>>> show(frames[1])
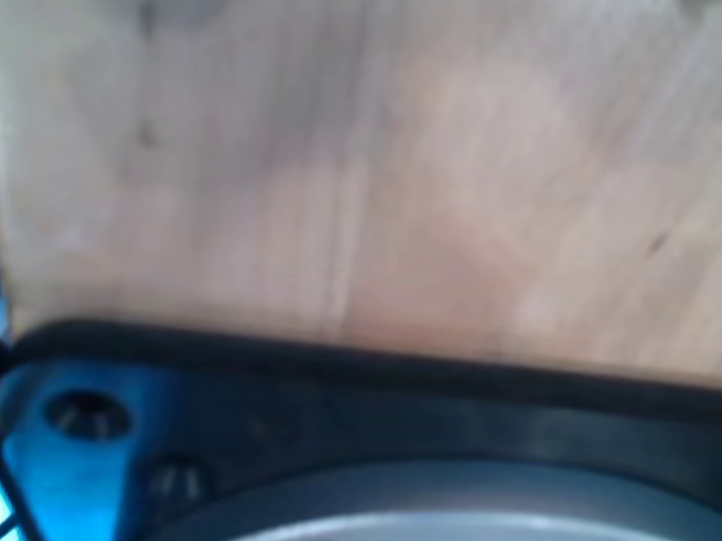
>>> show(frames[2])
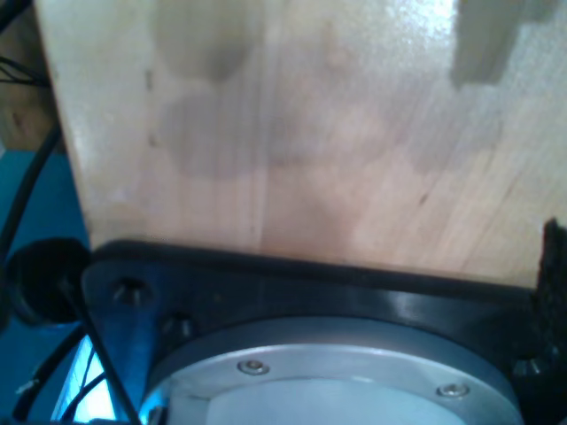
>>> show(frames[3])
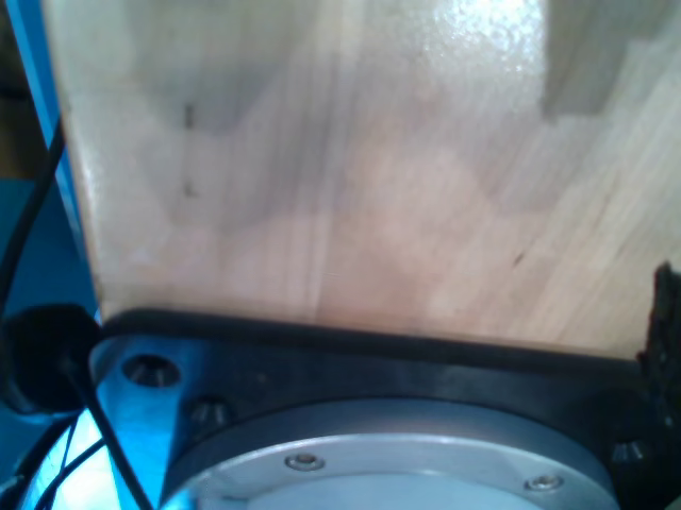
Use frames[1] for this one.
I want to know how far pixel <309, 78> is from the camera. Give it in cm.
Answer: 10.3 cm
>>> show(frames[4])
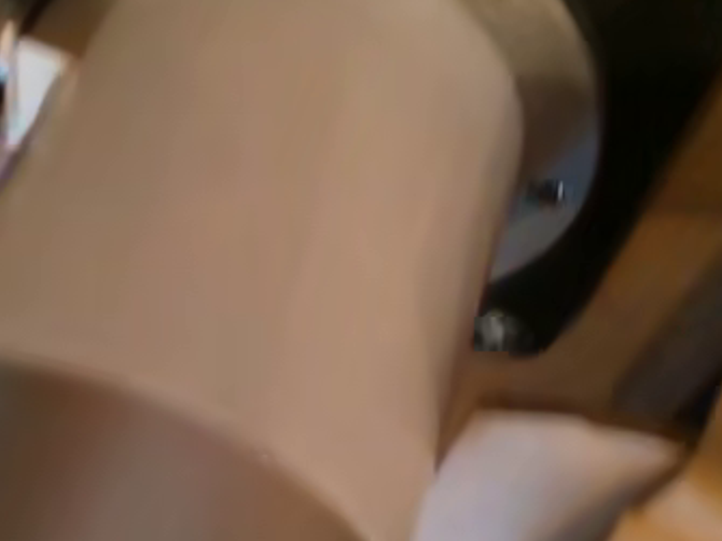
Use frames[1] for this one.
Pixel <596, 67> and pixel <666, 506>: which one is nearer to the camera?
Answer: pixel <596, 67>
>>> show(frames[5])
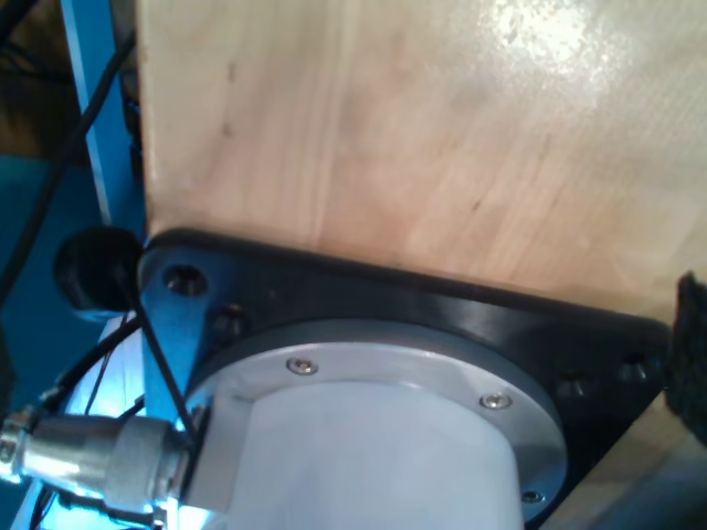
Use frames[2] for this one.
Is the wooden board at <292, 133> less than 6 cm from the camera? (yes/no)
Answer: no
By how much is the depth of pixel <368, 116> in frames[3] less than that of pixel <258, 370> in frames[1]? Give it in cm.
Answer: 3.5 cm
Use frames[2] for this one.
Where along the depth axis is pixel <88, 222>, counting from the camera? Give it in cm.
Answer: 13.1 cm
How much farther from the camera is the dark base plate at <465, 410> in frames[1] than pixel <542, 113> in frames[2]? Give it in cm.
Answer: 3.4 cm
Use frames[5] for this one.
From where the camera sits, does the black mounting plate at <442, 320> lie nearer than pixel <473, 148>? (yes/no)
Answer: no
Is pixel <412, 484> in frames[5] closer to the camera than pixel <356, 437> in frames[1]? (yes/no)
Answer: no
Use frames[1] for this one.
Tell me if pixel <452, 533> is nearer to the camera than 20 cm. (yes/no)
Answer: yes
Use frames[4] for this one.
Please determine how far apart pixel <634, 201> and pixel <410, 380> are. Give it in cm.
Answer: 8.7 cm
